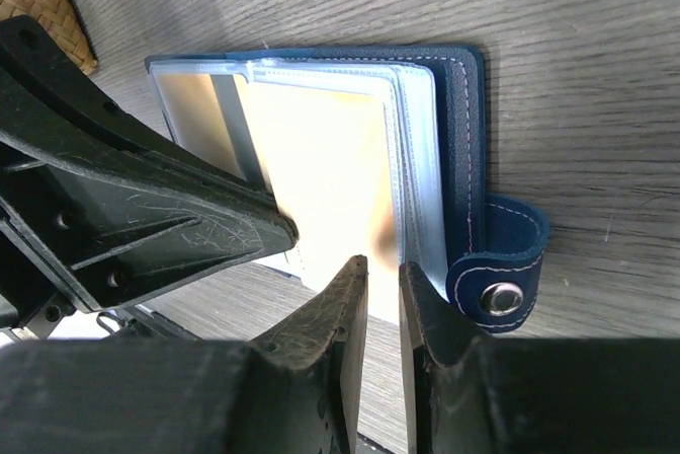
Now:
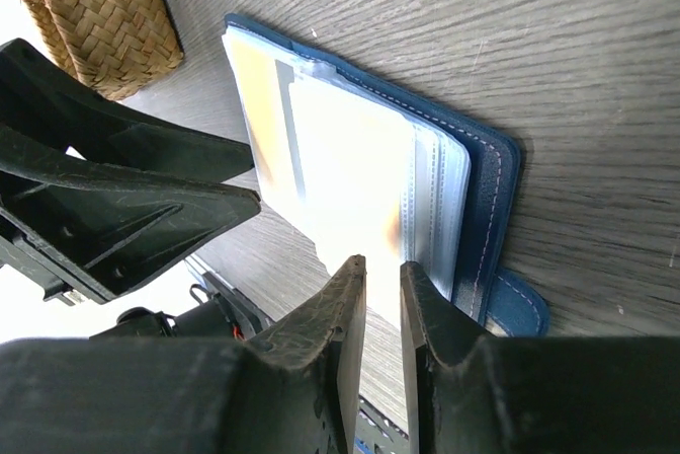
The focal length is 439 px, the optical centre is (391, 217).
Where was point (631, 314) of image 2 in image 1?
[575, 285]
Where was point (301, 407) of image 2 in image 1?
on the gripper
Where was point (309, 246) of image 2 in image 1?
hidden
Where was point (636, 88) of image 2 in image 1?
[576, 98]
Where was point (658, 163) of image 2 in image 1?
[594, 158]
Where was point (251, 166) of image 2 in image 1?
hidden
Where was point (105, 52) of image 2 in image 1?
hidden
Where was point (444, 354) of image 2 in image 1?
on the gripper
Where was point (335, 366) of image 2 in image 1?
on the gripper
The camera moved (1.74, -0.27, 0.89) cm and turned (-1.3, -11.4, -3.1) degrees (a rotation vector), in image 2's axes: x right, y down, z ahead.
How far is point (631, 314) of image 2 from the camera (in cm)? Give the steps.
In image 1: (575, 285)
Lens distortion: small
Without the rotation = (575, 285) rotated by (1.3, 11.4, 3.1) degrees = (683, 295)
Shift in x = 683 - 631 = 52 px
Pixels from centre = 683 - 391 = 292 px
Depth = (focal length × move right - pixels from centre × move ahead) / shift = (439 × 1.74 - 292 × 0.89) / 52 = (763.86 - 259.88) / 52 = 503.98 / 52 = 9.7 cm
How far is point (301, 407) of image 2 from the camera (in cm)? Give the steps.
In image 1: it moves with the camera, so can't triangulate
Estimated depth ≈ 5.3 cm
